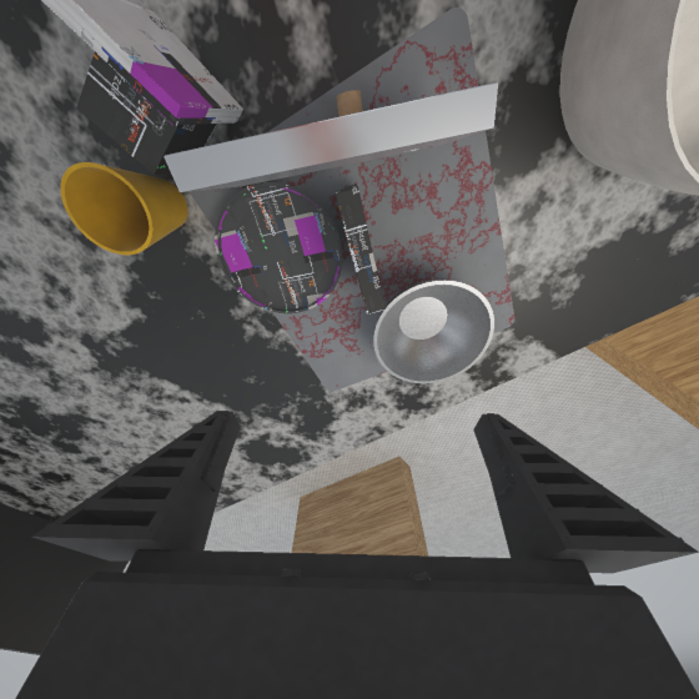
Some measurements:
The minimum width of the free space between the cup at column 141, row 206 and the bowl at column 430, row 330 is 0.232m.
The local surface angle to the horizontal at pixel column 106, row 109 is 0°.
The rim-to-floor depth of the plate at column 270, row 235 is 0.011m.
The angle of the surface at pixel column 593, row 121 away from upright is 10°.
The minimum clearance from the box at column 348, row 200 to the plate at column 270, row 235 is 0.012m.
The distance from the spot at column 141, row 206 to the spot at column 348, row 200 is 0.240m.
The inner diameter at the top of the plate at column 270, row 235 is 0.141m.
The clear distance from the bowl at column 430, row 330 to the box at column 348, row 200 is 0.011m.
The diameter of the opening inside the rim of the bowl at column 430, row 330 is 0.136m.
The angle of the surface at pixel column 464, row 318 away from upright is 43°.
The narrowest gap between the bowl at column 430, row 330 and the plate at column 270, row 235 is 0.066m.
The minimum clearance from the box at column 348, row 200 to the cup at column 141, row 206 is 0.159m.
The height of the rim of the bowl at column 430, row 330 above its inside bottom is 0.051m.
